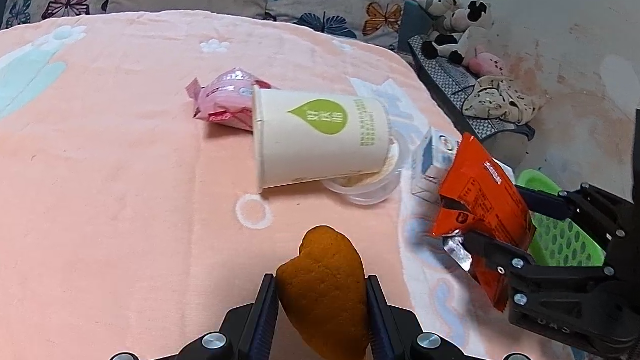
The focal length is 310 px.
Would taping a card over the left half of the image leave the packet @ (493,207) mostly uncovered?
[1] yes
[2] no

[1]

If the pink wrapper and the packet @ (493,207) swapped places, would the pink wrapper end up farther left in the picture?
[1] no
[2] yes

[1]

